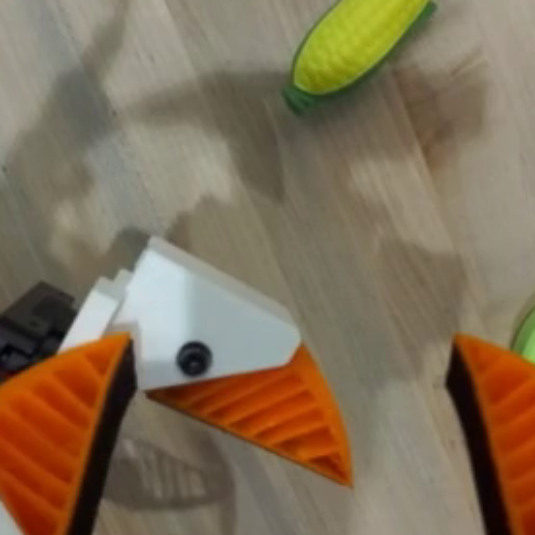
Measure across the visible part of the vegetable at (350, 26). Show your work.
Real span ≈ 3.4 cm
Edge pixels: (331, 8), (384, 59)
Span in pixels = √((384 − 331)² + (59 − 8)²) = 74 px
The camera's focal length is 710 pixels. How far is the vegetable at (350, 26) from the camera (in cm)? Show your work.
Depth = focal length × real span / span in pixels = 710 × 3.4 / 74 = 32.6 cm
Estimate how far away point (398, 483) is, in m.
0.42
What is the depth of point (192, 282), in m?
0.20
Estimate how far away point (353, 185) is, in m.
0.37
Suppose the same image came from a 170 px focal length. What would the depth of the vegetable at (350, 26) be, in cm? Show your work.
Depth = focal length × real span / span in pixels = 170 × 3.4 / 74 = 7.8 cm
